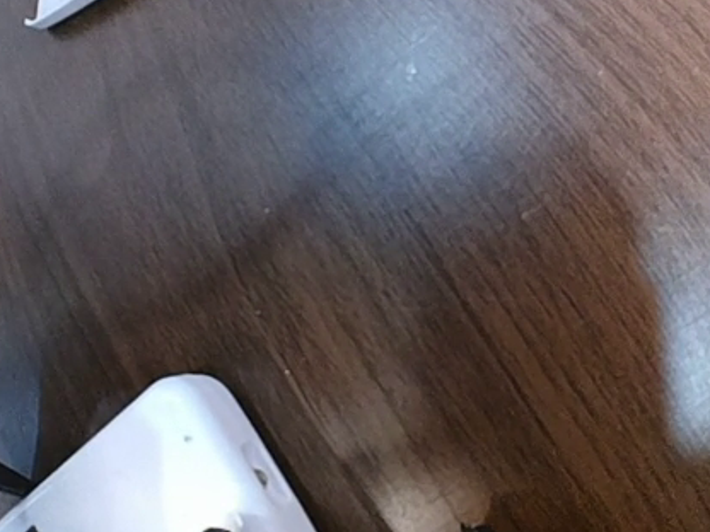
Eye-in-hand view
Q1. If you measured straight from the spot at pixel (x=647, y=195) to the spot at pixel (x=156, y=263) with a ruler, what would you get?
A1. 0.107 m.

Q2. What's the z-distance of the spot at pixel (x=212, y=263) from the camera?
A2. 0.126 m.

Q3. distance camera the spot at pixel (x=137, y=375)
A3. 0.132 m.

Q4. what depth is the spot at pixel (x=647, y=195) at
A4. 0.092 m.

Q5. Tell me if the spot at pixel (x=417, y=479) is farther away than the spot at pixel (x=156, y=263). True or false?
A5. False.

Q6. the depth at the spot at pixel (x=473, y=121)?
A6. 0.105 m.

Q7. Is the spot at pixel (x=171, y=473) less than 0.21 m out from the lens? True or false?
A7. True.

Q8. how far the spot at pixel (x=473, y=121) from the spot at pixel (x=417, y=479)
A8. 0.068 m.

